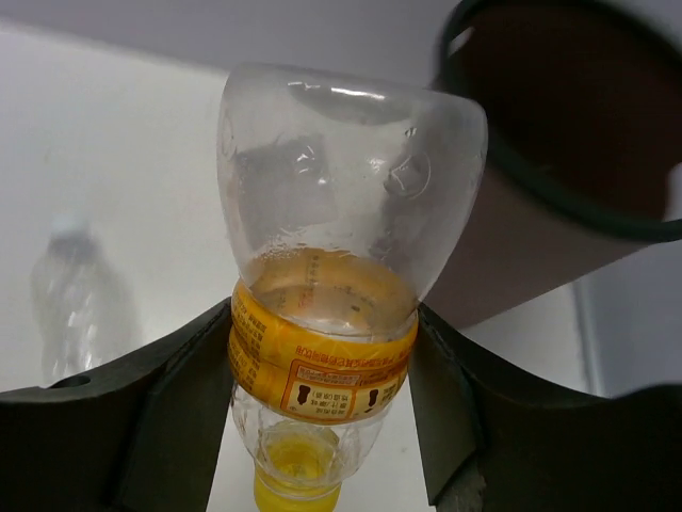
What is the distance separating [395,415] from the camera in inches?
15.42

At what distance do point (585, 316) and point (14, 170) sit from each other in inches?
25.82

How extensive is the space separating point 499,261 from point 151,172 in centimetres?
37.5

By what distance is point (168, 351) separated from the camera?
94mm

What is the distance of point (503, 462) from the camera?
0.063 m

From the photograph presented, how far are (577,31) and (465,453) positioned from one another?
0.337 m

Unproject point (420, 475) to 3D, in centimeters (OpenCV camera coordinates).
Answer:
(7.1, 19.1, 37.3)

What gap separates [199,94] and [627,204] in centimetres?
47.0

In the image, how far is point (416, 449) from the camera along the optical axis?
382 millimetres

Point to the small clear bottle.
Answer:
(341, 213)

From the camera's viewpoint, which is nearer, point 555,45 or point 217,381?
point 217,381

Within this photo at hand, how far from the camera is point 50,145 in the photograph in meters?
0.447

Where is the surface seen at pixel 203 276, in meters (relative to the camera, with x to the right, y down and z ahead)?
(-0.138, 0.014, 0.416)

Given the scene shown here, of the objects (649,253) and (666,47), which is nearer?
(666,47)

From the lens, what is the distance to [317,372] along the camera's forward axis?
0.102m

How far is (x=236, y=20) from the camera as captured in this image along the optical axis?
447mm

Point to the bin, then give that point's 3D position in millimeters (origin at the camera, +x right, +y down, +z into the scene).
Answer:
[512,267], at (111, 3, 270)

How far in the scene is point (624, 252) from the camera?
0.755 feet
